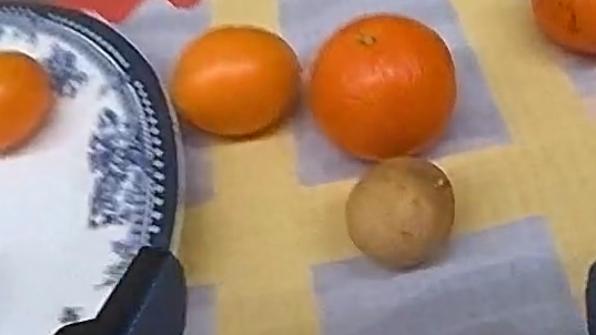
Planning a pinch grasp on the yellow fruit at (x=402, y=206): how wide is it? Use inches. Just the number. 1.0
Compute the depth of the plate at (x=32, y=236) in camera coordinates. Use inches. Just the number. 6.7
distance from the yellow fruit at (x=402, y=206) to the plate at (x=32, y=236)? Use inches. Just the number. 4.1
